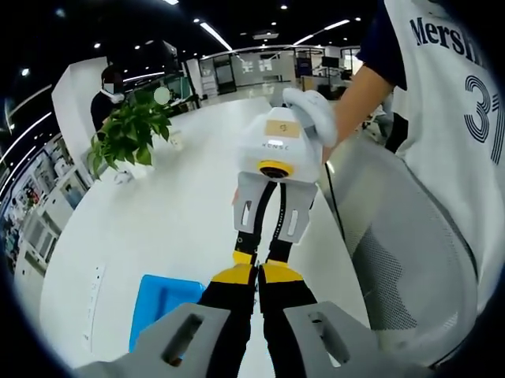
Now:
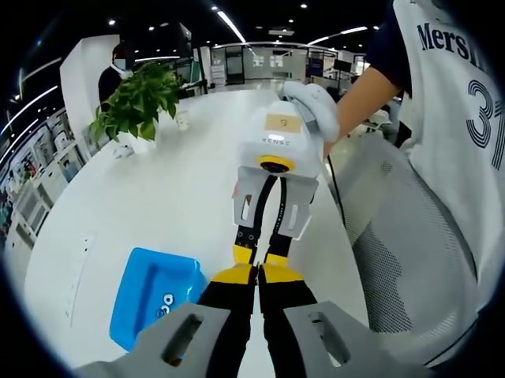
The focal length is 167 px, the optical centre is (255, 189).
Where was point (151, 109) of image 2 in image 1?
[144, 134]
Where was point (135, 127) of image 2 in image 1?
[131, 155]
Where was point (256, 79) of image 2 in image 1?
[248, 86]
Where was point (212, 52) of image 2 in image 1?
[201, 63]
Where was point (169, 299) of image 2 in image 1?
hidden
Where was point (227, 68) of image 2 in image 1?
[217, 77]
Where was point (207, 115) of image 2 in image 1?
[201, 131]
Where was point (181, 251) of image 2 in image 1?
[187, 274]
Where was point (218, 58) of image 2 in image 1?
[208, 69]
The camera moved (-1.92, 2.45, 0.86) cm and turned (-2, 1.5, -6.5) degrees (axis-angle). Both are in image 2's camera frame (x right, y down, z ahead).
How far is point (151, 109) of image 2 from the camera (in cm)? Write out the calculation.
Same point in image 1: (144, 134)
Lens distortion: too large to triangulate
Estimated depth ≈ 42.6 cm
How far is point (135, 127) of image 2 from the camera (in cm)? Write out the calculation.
Same point in image 1: (131, 155)
Lens distortion: too large to triangulate
Estimated depth ≈ 41.4 cm
